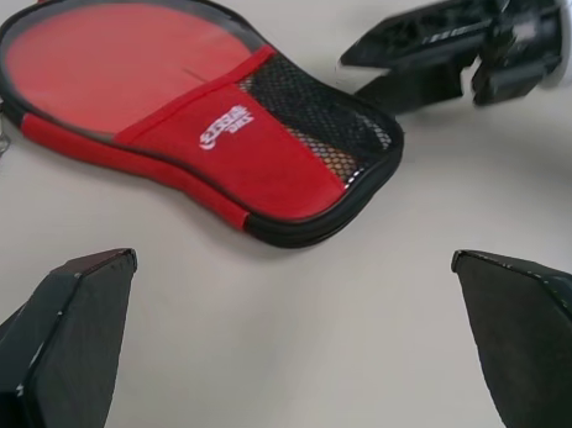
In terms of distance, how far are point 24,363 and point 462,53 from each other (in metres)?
0.262

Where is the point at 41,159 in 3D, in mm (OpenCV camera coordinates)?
(-134, -30, 262)

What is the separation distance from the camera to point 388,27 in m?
0.263

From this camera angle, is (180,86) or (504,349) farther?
(180,86)

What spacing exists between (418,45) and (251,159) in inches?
4.04

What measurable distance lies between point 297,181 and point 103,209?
99mm

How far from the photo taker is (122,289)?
0.095 meters

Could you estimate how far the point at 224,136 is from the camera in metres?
0.274

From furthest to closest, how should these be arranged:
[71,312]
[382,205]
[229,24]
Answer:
[229,24] → [382,205] → [71,312]

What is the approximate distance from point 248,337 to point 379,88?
184 millimetres

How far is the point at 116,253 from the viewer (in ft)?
0.311

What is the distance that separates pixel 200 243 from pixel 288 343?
0.065 meters

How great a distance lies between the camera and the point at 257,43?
1.153 ft

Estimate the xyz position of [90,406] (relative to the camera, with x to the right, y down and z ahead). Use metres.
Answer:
(-0.030, 0.030, 0.073)

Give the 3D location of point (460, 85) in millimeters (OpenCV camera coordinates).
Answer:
(106, -78, 307)

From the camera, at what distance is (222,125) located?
0.281m

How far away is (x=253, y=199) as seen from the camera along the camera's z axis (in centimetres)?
24.6

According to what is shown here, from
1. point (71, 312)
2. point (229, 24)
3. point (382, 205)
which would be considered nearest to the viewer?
point (71, 312)

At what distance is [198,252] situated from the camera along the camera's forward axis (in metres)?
0.228

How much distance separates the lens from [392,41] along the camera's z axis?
26.0cm

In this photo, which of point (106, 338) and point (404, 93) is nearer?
point (106, 338)

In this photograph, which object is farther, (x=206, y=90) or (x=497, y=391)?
(x=206, y=90)
